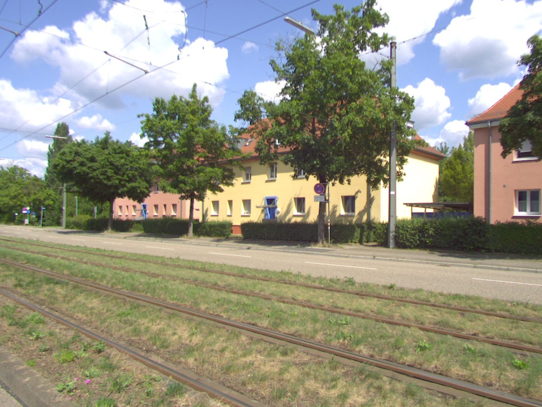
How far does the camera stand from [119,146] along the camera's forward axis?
42.3m

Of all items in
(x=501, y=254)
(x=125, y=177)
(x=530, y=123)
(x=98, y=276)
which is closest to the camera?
(x=98, y=276)

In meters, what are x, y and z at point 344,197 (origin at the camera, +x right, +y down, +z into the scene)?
(5.20, -0.41, 27.75)

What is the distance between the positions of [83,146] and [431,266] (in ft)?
125

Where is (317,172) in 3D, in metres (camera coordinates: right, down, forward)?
(2.67, -1.70, 22.48)

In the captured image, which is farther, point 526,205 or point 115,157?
point 115,157

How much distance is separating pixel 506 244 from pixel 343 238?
863 centimetres

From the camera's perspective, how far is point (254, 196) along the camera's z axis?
34337mm

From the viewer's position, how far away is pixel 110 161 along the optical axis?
39074mm

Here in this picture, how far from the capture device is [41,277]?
9979 millimetres

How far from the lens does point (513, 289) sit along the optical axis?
9.06 metres

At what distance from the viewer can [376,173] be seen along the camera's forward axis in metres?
21.6

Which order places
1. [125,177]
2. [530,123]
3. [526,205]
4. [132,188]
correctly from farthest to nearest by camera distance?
[125,177]
[132,188]
[526,205]
[530,123]

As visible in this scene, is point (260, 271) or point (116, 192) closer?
point (260, 271)

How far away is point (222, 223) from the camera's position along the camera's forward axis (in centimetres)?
3736

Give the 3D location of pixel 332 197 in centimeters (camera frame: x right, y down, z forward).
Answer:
(449, -41, 2850)

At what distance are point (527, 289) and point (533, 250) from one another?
353 inches

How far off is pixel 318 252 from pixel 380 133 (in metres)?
6.64

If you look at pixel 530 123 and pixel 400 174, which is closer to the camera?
pixel 530 123

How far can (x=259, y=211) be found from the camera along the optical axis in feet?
111

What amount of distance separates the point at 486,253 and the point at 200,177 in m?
20.2

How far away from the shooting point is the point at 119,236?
41.8 metres

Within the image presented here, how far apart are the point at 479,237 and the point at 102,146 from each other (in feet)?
120
